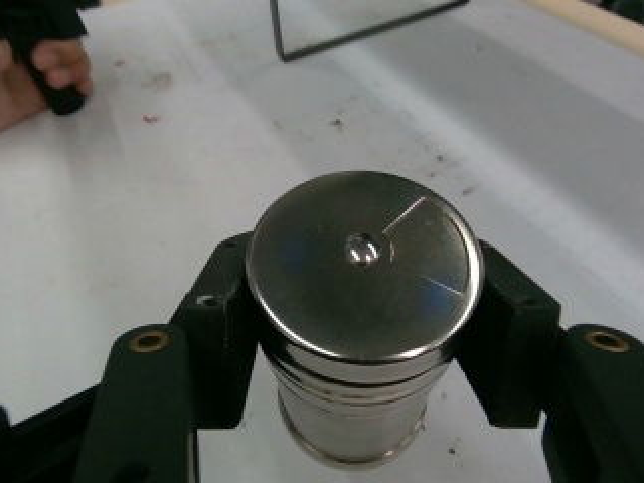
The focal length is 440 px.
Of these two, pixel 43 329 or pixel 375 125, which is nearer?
pixel 43 329

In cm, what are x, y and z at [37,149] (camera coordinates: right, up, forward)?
(-20.2, 6.5, 30.3)

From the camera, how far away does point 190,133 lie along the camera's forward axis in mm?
307

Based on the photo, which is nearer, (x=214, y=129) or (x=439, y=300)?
(x=439, y=300)

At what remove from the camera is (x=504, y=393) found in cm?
7.6

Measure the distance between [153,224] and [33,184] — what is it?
9.9 centimetres

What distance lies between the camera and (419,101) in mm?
322

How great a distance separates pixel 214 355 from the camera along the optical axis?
6.8 centimetres

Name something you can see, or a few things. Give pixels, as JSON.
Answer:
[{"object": "shiny steel cylinder", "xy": [363, 302]}]

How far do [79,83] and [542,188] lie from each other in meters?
0.33

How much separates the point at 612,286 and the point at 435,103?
0.561 ft

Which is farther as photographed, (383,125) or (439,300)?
(383,125)

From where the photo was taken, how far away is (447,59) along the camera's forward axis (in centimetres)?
35.9

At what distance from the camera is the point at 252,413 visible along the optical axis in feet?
0.60

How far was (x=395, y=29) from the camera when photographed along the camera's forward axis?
1.298 ft

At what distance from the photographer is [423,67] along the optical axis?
1.158ft

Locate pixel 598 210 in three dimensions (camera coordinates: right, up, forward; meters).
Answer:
(0.155, 0.018, 0.249)

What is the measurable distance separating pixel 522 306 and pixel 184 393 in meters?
0.05
